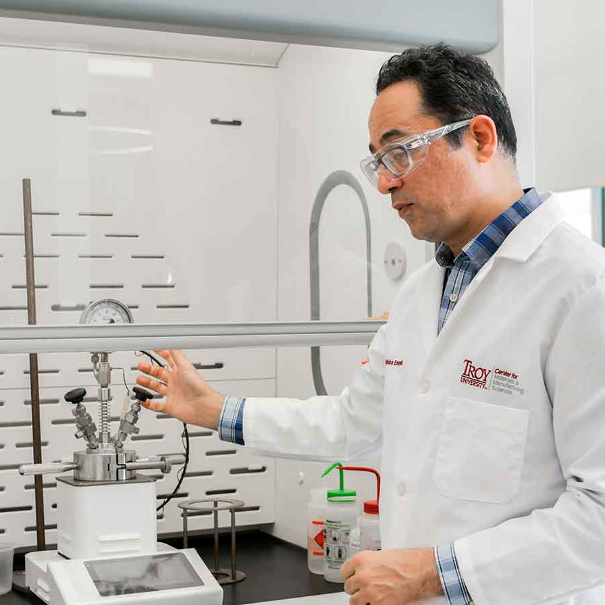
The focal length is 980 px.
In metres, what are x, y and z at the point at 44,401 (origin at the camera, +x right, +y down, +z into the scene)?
(-0.55, 0.21, 2.09)

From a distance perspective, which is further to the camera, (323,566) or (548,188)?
(548,188)

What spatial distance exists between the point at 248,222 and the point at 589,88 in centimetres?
297

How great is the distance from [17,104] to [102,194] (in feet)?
0.71

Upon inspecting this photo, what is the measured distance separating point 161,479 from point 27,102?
0.80 metres

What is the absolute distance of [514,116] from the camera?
6.67ft

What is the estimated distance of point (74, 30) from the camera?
5.88 feet

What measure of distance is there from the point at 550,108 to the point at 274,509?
9.96 feet

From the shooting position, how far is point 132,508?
6.28ft

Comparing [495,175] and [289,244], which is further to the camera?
[289,244]

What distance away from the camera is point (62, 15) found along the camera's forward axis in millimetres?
1715

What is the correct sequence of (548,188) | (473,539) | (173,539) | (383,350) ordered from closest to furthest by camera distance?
(473,539) → (383,350) → (173,539) → (548,188)

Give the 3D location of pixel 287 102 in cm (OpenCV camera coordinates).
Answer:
(-3, -40, 203)

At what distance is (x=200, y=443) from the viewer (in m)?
2.24

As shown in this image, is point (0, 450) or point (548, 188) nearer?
point (0, 450)

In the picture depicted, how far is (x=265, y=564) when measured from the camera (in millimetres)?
2189

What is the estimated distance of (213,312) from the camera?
6.26 feet

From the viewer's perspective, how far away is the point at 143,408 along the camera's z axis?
6.65ft

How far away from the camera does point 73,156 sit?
182cm

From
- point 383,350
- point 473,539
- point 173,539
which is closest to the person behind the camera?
point 473,539

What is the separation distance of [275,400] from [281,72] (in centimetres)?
66

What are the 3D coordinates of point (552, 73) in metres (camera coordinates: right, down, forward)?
(1.17, -1.06, 4.71)

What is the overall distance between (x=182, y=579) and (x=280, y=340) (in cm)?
51
